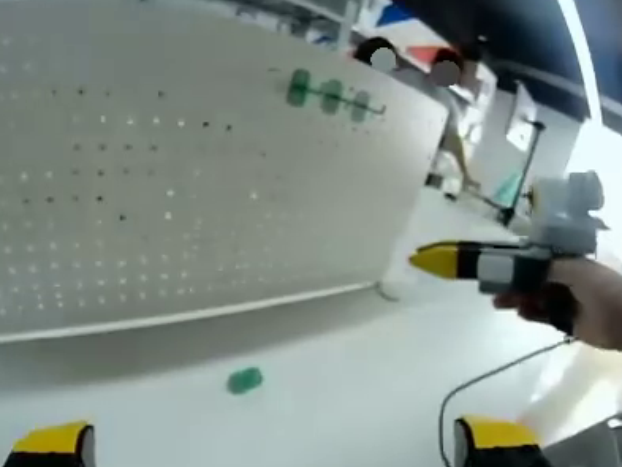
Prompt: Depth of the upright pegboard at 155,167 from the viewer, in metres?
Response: approximately 0.306 metres

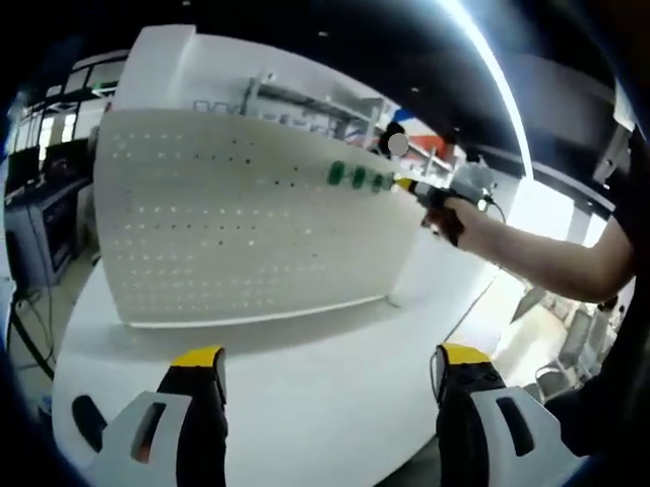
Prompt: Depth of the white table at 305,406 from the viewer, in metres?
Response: approximately 0.269 metres

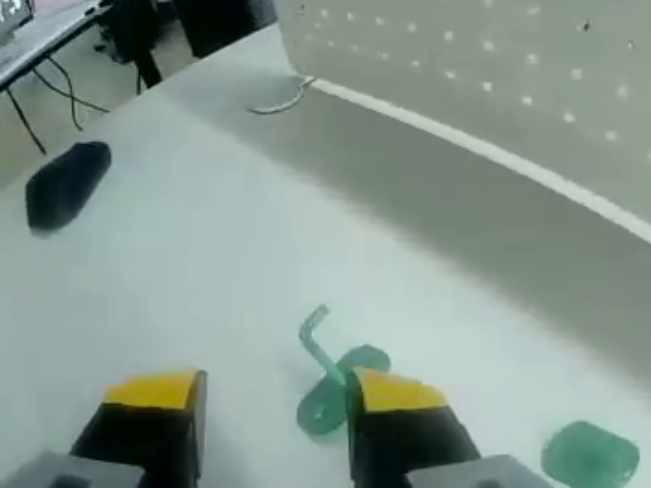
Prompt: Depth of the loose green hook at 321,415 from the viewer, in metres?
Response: approximately 0.152 metres

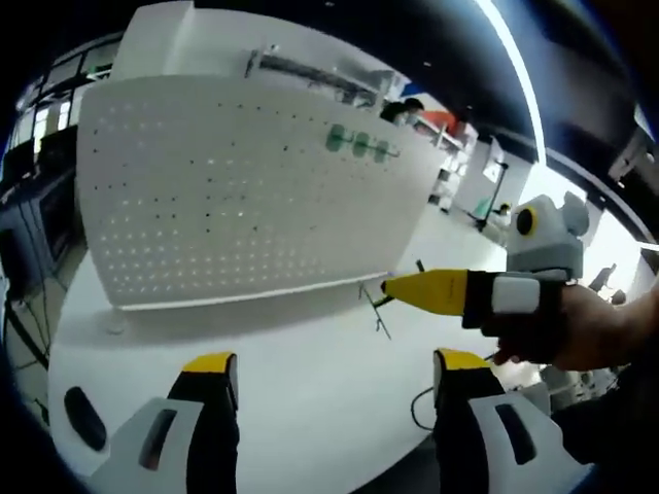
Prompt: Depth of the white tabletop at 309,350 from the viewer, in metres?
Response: approximately 0.344 metres

